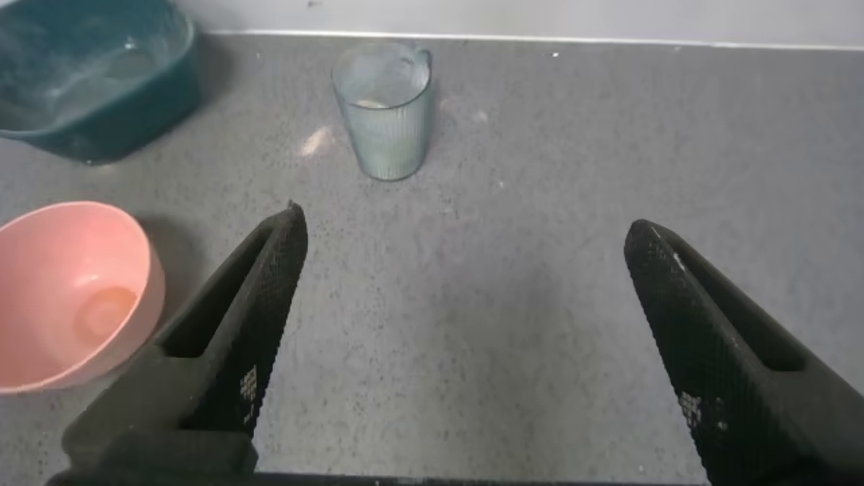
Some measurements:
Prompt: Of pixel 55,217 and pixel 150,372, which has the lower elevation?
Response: It's pixel 55,217.

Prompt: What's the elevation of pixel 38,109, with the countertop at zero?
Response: It's 2.4 centimeters up.

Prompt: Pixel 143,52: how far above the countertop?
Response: It's 2.5 centimeters up.

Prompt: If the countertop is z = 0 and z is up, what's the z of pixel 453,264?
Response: Its height is 0.0 centimeters.

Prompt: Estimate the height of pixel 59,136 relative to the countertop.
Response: Its height is 7.3 centimeters.

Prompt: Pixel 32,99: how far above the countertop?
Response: Its height is 3.0 centimeters.

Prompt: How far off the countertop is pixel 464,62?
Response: It's 0.0 centimeters up.

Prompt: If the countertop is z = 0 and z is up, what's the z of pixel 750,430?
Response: Its height is 28.3 centimeters.

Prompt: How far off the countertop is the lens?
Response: It's 36.3 centimeters up.

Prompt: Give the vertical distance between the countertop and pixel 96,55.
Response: It's 2.8 centimeters up.

